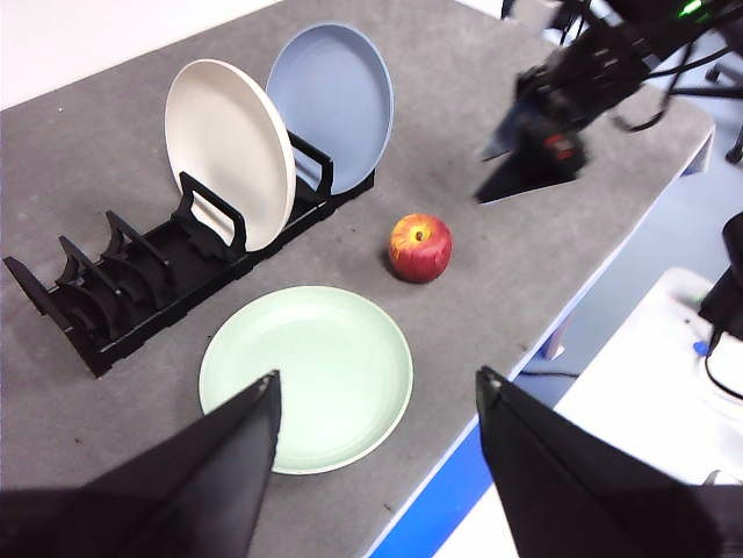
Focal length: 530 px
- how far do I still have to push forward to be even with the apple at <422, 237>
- approx. 43.6 cm
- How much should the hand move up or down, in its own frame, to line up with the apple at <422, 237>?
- down by 8.5 cm
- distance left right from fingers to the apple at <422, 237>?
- right by 4.5 cm
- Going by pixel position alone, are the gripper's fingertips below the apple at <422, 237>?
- yes
